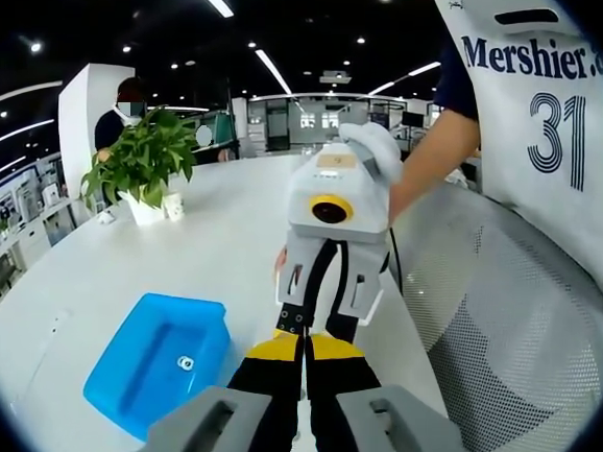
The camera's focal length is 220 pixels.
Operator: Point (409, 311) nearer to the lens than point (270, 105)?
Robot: yes
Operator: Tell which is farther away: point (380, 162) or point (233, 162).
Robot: point (233, 162)
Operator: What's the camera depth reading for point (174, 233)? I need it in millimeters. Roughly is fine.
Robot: 498 mm
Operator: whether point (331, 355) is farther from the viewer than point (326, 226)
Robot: no
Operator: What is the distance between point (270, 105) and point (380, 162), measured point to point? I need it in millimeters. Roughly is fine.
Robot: 5510 mm
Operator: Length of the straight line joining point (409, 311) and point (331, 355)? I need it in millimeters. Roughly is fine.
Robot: 234 mm
